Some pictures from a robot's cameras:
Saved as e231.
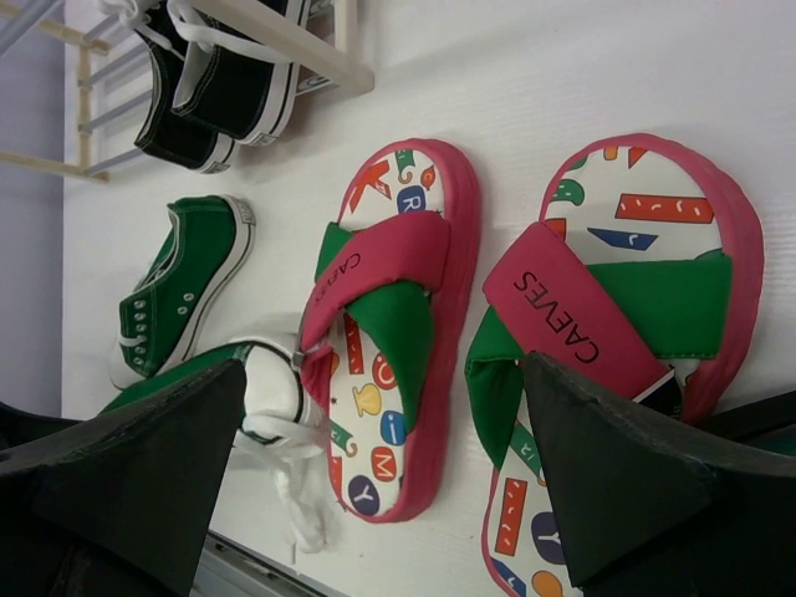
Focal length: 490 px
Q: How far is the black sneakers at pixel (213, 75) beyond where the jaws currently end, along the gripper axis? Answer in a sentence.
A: In the pointing direction, the distance still to close between the jaws and the black sneakers at pixel (213, 75) is 25.7 centimetres.
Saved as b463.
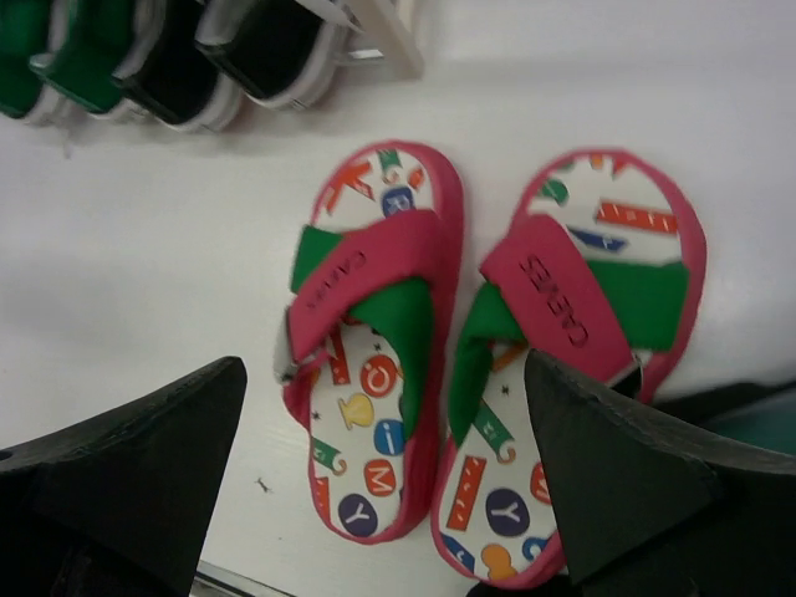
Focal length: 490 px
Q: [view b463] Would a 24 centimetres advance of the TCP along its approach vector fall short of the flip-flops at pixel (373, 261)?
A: no
